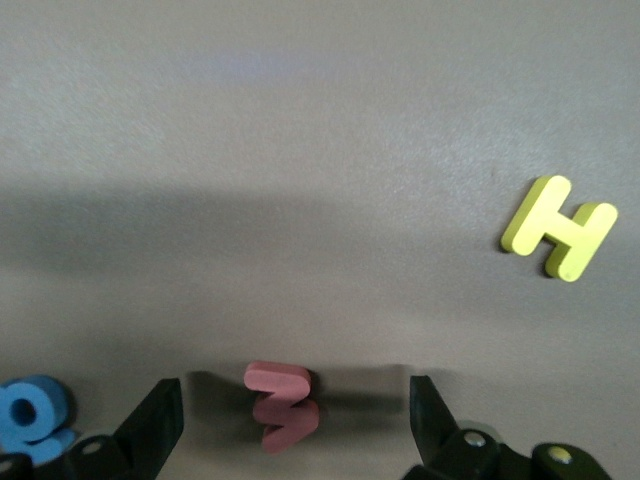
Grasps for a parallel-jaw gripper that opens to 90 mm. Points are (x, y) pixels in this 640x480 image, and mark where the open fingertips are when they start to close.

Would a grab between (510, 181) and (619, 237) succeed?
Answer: Yes

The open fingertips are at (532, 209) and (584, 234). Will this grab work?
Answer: No

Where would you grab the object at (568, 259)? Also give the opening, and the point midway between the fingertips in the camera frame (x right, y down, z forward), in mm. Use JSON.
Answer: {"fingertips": [[495, 193], [613, 260]], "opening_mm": 53, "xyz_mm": [88, -5, 145]}

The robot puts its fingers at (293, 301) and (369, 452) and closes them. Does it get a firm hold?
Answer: No

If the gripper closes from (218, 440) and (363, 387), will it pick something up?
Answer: Yes

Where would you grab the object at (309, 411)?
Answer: [[229, 412], [342, 387]]

